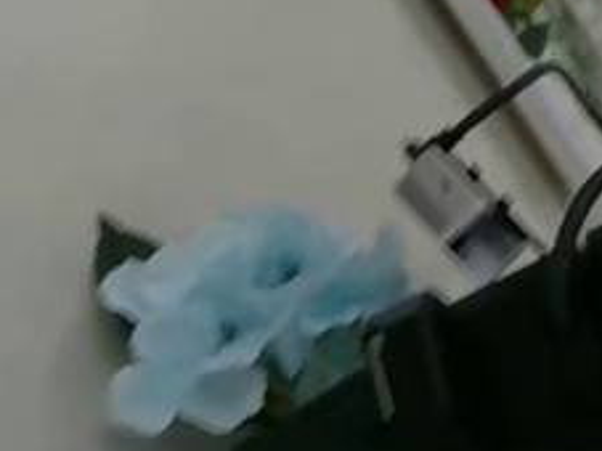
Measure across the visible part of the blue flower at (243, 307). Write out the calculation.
Physical size: about 6.5 cm
Opposite edges: (210, 226), (278, 390)
Size in pixels = sqrt((278 - 210)^2 + (390 - 226)^2) = 178 px
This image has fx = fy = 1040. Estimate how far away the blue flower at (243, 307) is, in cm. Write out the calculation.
Depth = focal length * physical size / size in pixels = 1040 * 6.5 / 178 = 38.0 cm
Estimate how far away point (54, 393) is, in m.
0.356
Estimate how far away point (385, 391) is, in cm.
31.0
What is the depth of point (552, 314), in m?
0.304
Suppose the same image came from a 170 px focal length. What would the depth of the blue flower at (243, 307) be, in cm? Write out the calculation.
Depth = focal length * physical size / size in pixels = 170 * 6.5 / 178 = 6.2 cm
